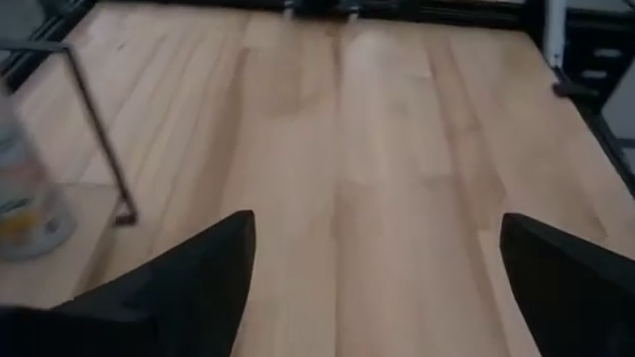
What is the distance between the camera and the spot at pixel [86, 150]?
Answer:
About 472 mm.
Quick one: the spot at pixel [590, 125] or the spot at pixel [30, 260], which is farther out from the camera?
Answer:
The spot at pixel [590, 125].
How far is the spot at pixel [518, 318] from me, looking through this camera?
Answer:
About 353 mm.
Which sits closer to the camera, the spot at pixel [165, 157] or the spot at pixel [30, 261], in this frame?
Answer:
The spot at pixel [30, 261].
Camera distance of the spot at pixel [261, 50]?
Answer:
About 623 mm.
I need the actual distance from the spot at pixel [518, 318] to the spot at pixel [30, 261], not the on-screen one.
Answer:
About 384 mm.
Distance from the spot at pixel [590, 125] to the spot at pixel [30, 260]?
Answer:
About 622 mm.
